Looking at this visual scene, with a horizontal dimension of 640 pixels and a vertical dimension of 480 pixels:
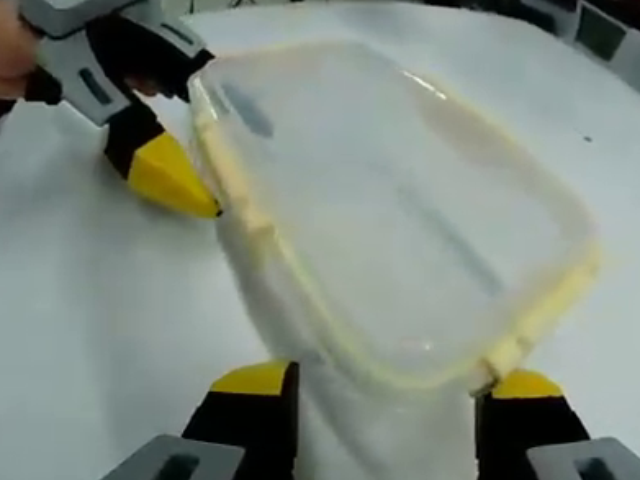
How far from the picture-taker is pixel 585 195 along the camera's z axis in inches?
8.56

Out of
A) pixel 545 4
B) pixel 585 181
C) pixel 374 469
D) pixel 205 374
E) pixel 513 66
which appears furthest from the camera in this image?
pixel 545 4

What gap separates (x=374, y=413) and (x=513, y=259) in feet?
0.335

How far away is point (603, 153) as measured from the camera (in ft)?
0.880

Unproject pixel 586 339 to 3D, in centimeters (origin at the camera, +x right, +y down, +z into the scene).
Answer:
(13.9, 5.8, 14.0)

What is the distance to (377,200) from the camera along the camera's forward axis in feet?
0.587

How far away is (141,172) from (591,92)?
2.030 feet

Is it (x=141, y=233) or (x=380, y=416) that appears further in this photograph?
(x=141, y=233)

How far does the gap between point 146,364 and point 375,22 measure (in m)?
0.530

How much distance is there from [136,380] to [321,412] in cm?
7.9

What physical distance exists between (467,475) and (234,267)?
137mm

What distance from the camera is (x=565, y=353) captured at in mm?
136

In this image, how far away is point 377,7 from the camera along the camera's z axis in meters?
0.534

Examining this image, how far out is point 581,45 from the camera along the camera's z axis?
1.346m

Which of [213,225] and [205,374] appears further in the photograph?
[213,225]

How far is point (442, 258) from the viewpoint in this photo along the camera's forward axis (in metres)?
0.156

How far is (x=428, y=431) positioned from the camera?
0.118 meters

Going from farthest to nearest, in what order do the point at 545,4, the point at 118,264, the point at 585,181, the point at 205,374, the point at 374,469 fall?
the point at 545,4 → the point at 585,181 → the point at 118,264 → the point at 205,374 → the point at 374,469

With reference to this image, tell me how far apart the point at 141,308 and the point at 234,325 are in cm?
4.7

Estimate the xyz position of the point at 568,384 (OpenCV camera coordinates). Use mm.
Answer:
(115, 74, 125)

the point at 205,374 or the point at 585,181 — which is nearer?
the point at 205,374

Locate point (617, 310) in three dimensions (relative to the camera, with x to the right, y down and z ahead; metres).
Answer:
(0.176, 0.048, 0.150)

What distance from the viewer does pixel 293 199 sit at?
175 mm
